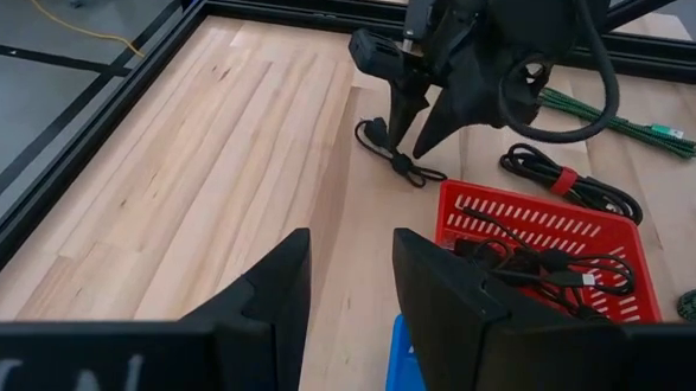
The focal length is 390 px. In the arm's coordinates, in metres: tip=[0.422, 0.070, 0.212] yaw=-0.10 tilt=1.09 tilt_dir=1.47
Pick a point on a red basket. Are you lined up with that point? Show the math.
Red basket: pixel (566, 226)
Spot straight below the gripper: below the picture
Error right in the picture ≈ 0.194 m
Error up in the picture ≈ 0.126 m
Picture right, in the arm's axes = (cos(yaw), sin(yaw)) = (cos(-0.10), sin(-0.10)) = (0.995, -0.100)
Picture up, in the arm's axes = (-sin(yaw), cos(yaw)) = (0.100, 0.995)
Move = error right * picture right + error up * picture up = 0.194 * (0.995, -0.100) + 0.126 * (0.100, 0.995) = (0.206, 0.106) m
Target = tip + move = (0.422, 0.070) + (0.206, 0.106) = (0.628, 0.176) m
Length of the move = sqrt(0.206^2 + 0.106^2) = 0.232 m
Lined up (within 0.02 m)? 0.232 >= 0.02, so no
